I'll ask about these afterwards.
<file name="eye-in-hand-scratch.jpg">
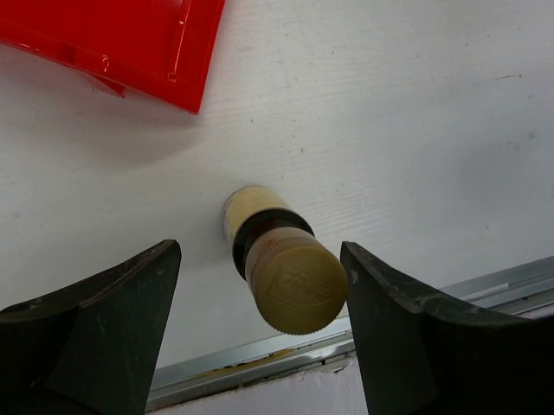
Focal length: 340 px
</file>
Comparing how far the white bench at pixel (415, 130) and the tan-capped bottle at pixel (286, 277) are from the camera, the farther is the white bench.
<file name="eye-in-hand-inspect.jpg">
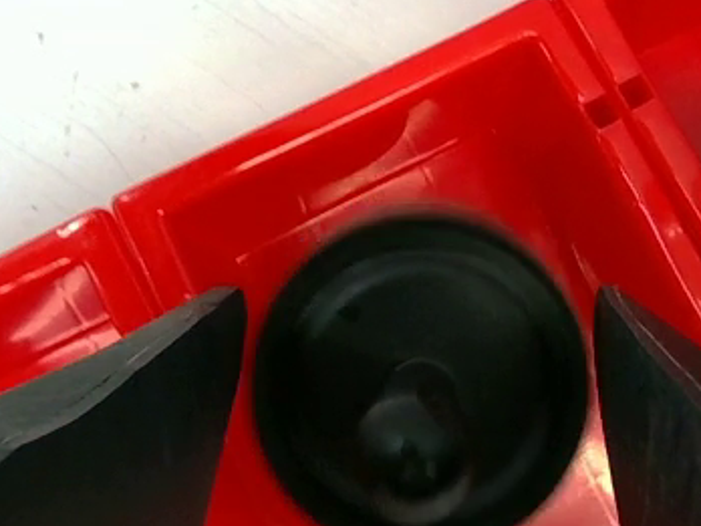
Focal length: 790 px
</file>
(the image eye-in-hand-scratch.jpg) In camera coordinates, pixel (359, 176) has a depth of 255 millimeters.
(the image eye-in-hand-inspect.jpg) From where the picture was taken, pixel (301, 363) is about 159 millimeters away.
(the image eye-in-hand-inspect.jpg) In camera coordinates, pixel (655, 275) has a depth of 192 millimeters.
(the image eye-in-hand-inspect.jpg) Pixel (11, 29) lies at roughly 283 millimeters from the camera.
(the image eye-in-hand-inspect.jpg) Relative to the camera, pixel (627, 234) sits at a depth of 197 millimeters.
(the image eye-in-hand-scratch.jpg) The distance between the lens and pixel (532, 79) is 266 millimeters.
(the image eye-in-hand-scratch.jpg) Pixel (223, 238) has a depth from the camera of 246 millimeters.
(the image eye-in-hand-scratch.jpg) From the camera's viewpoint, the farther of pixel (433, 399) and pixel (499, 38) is pixel (499, 38).
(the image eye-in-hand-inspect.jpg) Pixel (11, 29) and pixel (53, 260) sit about 132 millimeters from each other.
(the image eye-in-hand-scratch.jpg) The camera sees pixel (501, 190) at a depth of 275 millimeters.
